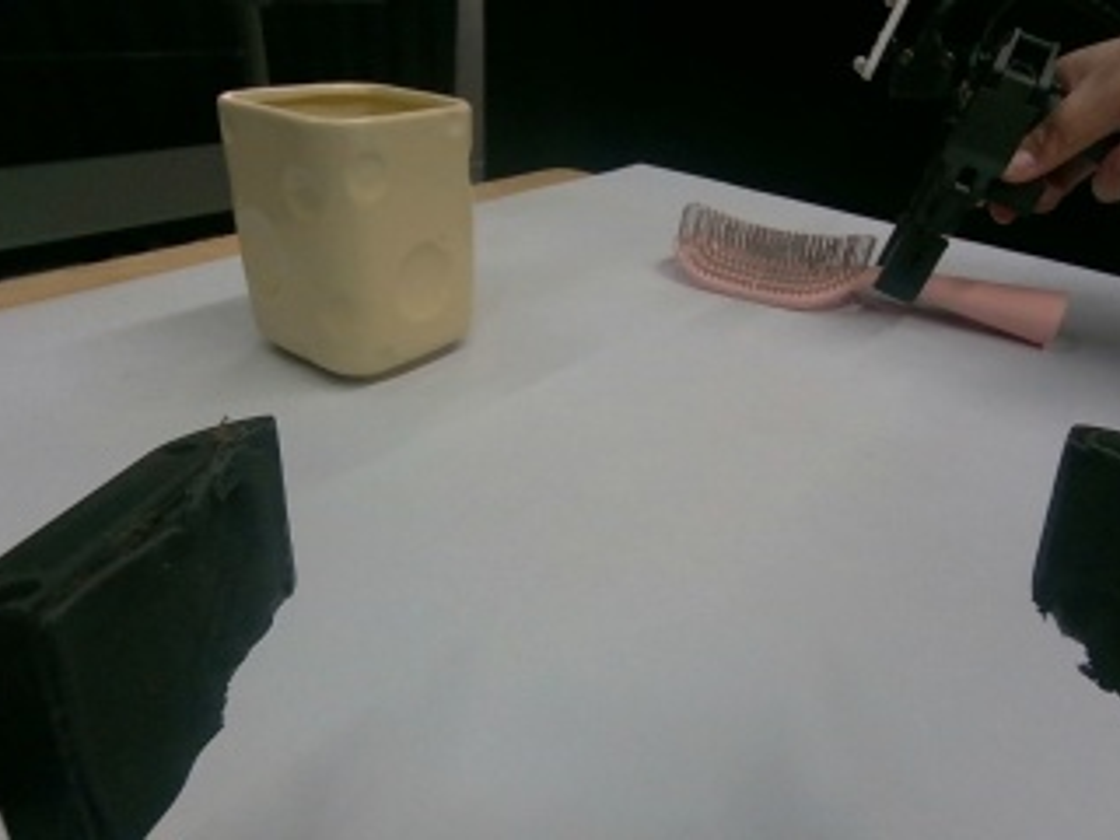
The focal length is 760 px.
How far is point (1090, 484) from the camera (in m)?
0.08
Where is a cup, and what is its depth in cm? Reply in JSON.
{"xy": [348, 152], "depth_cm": 27.8}
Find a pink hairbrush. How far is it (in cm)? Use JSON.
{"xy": [757, 264], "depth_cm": 46.7}
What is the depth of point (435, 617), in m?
0.22
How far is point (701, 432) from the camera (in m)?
0.32
